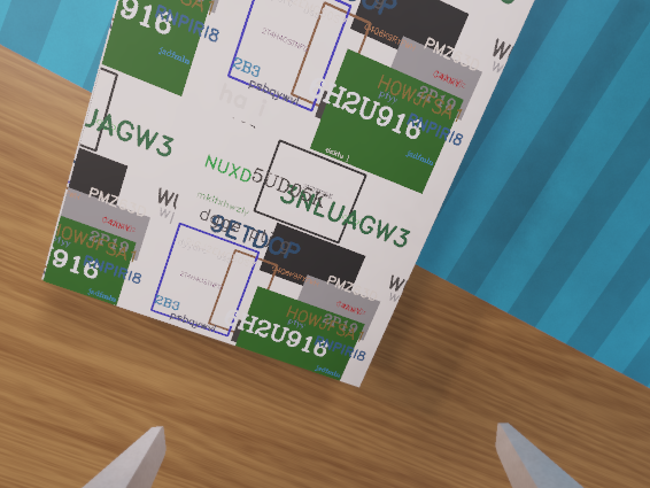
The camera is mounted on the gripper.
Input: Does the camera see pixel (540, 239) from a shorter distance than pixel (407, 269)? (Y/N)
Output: N
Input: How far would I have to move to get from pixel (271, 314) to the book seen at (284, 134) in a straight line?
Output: Approx. 7.6cm
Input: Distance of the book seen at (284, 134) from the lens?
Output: Approx. 20.3cm
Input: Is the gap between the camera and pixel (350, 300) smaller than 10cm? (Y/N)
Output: N
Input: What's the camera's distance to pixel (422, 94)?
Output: Approx. 20.0cm
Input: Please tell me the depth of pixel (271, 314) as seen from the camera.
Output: Approx. 22.1cm
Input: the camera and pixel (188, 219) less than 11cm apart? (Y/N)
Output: N
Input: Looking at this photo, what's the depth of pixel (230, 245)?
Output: Approx. 21.3cm
